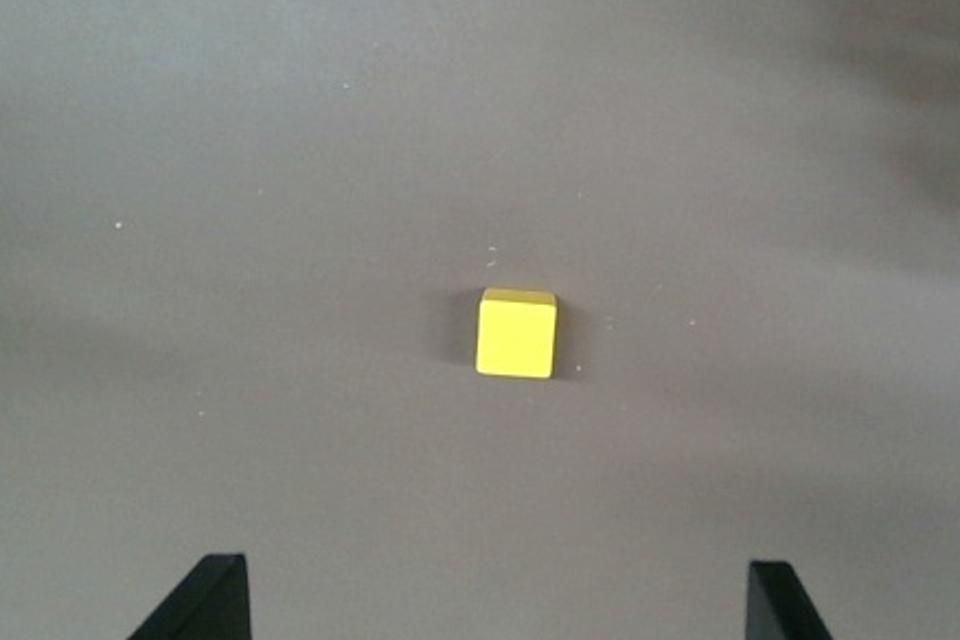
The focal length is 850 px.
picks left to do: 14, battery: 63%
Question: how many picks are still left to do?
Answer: there are 14 picks left to do.

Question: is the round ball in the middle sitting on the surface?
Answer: it's a cube, not a ball, and yes

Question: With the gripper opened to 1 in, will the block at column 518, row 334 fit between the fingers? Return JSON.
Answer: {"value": false}

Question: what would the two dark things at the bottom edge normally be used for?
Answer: gripping and picking things up

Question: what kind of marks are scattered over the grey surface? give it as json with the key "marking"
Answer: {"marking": "small pale specks"}

